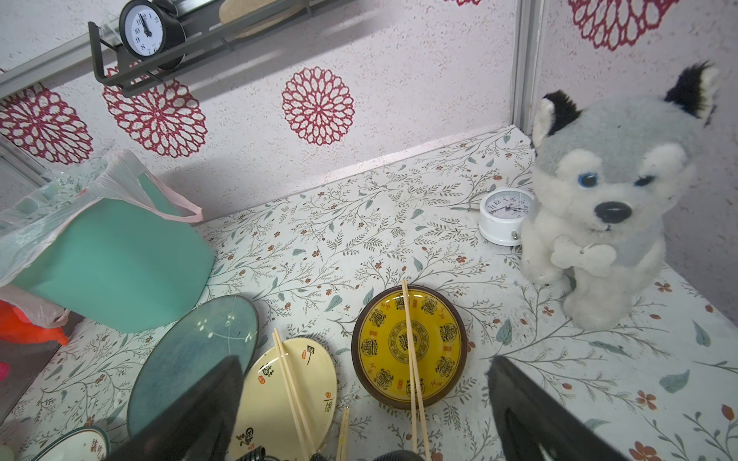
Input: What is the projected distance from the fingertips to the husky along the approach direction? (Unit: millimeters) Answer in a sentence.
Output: The axial distance from the jaws to the husky is 150 millimetres.
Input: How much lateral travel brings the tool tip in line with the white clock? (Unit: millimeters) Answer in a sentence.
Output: To be in line with the white clock, the fingertips should slide 216 millimetres to the right.
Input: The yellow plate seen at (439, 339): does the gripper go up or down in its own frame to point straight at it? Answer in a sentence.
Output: For pointing at the yellow plate seen at (439, 339), the required vertical shift in the gripper's frame is down.
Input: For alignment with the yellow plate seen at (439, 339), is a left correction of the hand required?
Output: No.
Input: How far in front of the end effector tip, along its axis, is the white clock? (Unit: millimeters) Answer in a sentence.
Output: The fingertips would draw level with the white clock after a forward move of 310 millimetres.
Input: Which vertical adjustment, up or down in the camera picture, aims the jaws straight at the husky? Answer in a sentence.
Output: To be aimed dead at the husky, I should move in my camera view up.
